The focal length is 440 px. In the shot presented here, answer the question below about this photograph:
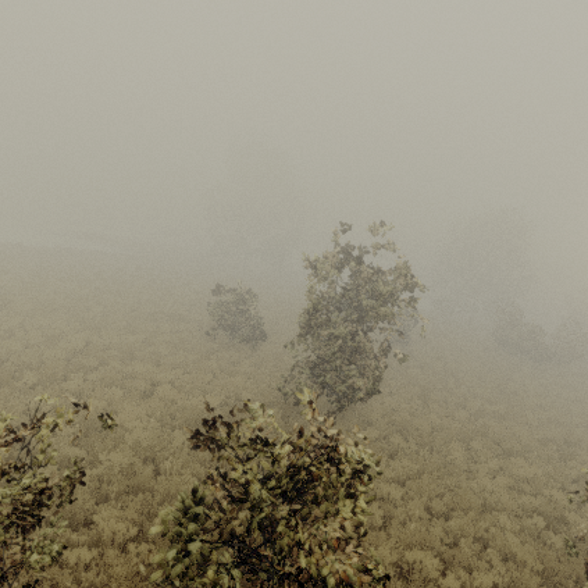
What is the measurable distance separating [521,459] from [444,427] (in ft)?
9.44

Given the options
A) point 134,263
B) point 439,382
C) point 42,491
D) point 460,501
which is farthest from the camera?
point 134,263

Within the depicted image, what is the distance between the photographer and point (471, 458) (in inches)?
600

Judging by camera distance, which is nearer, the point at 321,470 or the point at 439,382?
the point at 321,470

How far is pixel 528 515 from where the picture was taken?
485 inches

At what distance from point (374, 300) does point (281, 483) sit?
806 centimetres

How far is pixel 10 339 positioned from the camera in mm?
17407

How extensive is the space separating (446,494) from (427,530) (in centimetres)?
188

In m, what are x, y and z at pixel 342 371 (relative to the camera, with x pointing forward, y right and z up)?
(14.09, 1.59, -2.35)

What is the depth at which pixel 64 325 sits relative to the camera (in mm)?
19852

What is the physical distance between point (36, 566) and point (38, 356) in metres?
12.8

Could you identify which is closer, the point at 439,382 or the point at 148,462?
the point at 148,462

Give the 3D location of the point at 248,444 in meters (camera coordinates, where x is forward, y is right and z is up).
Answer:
(6.90, -0.61, -2.13)

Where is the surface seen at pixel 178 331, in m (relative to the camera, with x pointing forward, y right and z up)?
(23.67, -5.60, -1.74)

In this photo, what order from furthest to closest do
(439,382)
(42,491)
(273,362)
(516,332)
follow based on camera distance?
(516,332)
(439,382)
(273,362)
(42,491)

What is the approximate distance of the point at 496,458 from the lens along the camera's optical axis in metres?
15.4

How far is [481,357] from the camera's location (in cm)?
3245

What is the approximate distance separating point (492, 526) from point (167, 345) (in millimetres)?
14016

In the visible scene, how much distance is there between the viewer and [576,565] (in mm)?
9771

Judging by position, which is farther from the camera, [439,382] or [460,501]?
[439,382]

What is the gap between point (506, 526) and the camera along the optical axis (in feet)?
36.2
